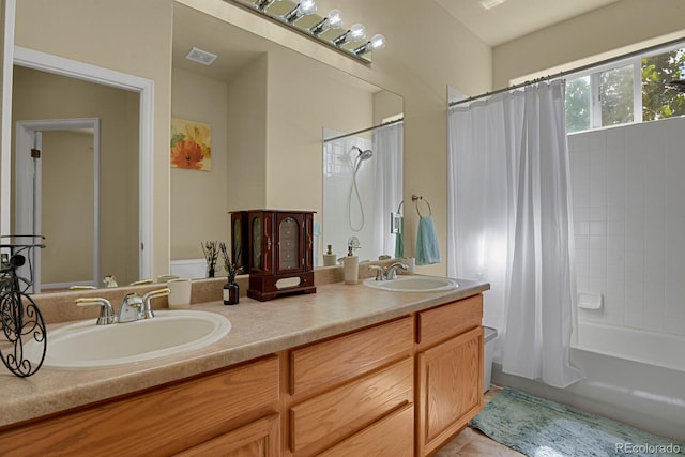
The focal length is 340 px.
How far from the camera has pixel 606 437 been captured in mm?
1809

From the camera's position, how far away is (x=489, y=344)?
7.73 feet

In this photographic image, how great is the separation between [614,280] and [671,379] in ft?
3.33

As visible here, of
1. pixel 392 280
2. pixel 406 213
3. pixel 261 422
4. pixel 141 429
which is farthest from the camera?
pixel 406 213

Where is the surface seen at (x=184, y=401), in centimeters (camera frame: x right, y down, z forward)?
(-35, 38, 75)

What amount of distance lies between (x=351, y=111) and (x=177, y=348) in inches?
62.9

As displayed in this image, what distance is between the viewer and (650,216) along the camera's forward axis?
249 centimetres

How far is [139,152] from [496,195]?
2.28 metres

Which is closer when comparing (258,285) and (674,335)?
(258,285)

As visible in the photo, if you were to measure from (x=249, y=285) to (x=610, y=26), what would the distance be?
306cm

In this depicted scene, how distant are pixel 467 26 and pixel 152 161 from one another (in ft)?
8.78

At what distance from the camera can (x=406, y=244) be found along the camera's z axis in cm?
237

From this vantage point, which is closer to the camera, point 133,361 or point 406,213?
point 133,361

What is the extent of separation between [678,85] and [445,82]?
55.1 inches

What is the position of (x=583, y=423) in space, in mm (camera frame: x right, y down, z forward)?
(1376, 1111, 1946)

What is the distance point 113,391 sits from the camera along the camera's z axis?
2.15ft

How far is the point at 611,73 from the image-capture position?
8.98 ft

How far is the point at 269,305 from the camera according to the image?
128 centimetres

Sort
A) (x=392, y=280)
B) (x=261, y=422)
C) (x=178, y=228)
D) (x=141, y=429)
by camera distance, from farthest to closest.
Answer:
(x=392, y=280) > (x=178, y=228) > (x=261, y=422) > (x=141, y=429)

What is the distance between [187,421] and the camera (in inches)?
29.8

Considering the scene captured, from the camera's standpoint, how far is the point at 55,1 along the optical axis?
3.49ft

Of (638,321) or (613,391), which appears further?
(638,321)

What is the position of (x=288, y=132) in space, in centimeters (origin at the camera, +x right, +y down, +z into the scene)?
(-26, -46, 164)
